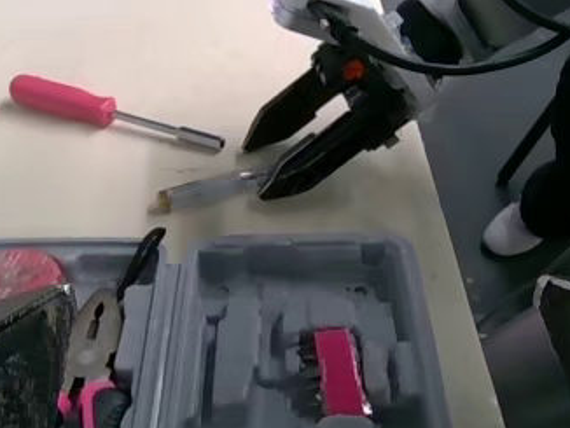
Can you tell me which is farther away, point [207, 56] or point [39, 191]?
point [207, 56]
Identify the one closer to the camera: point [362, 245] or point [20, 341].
point [20, 341]
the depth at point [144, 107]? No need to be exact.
about 491 mm
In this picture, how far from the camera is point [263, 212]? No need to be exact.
about 399 mm
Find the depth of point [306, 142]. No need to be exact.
about 388 mm
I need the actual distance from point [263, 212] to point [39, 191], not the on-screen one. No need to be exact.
about 145 mm
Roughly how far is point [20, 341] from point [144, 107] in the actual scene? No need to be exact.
about 428 mm
